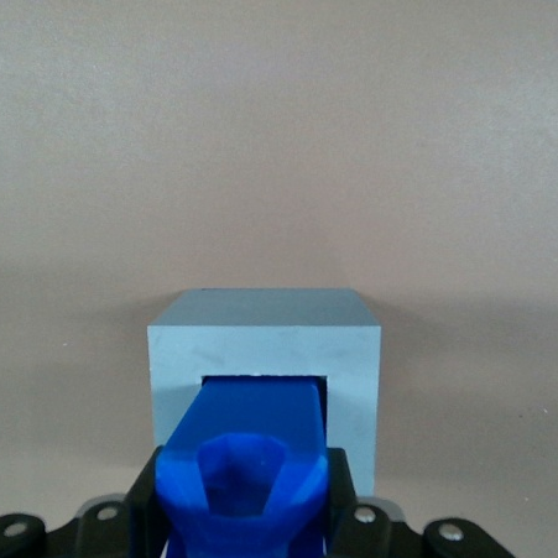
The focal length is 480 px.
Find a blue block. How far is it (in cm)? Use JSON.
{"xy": [240, 470], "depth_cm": 14.4}
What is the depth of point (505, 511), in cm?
29.1
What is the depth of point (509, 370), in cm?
27.2
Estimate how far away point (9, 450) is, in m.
0.278
